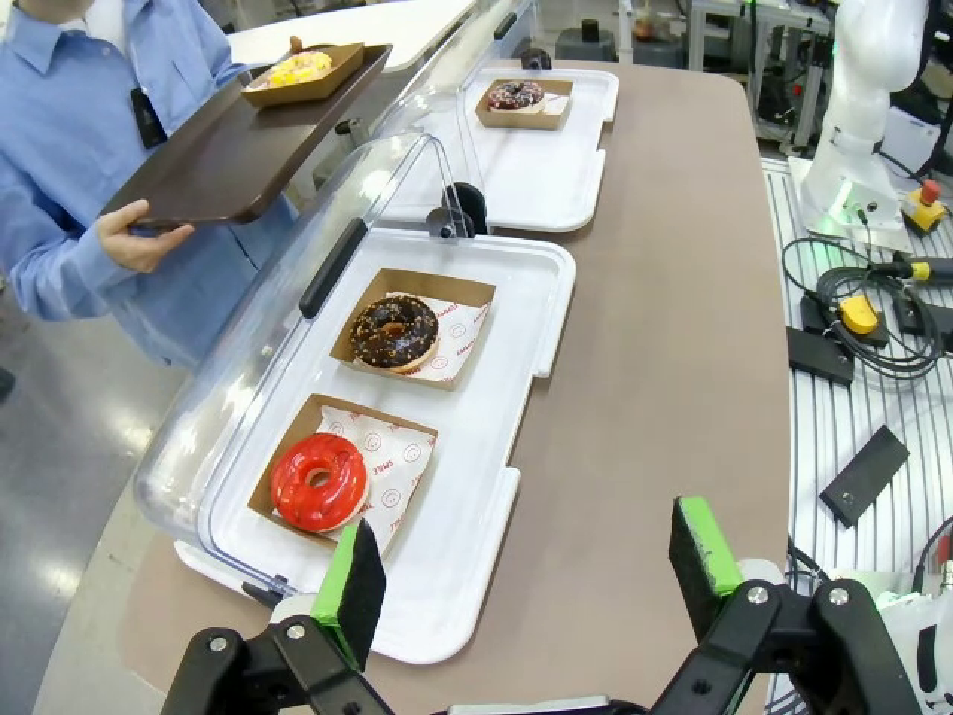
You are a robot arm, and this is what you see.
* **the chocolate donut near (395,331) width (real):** 8.9cm
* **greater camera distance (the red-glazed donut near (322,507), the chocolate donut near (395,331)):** The chocolate donut
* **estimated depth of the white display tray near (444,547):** 43.6cm
